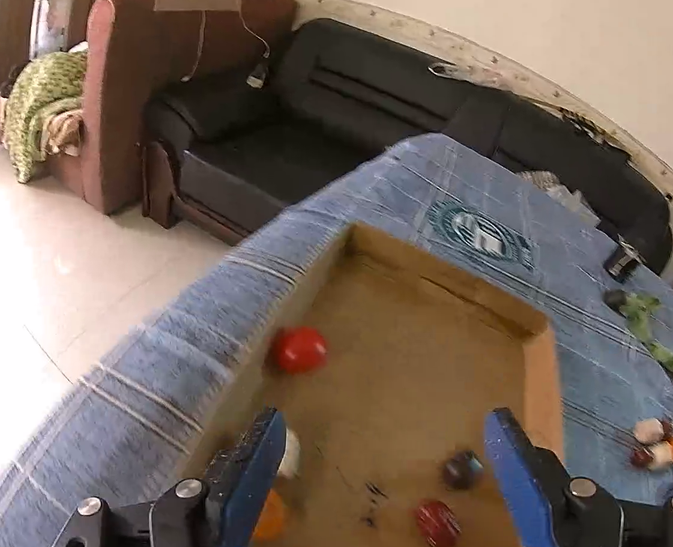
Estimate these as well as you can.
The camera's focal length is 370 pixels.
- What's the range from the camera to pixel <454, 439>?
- About 22 centimetres
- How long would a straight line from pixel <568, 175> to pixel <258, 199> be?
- About 111 centimetres
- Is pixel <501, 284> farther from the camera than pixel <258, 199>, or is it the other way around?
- Pixel <258, 199>
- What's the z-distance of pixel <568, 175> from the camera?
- About 116 centimetres
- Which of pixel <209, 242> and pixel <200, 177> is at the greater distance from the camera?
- Pixel <209, 242>
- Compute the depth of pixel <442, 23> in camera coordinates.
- About 130 centimetres
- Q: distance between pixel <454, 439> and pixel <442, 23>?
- About 167 centimetres
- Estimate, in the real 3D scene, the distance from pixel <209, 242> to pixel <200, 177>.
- About 32 centimetres
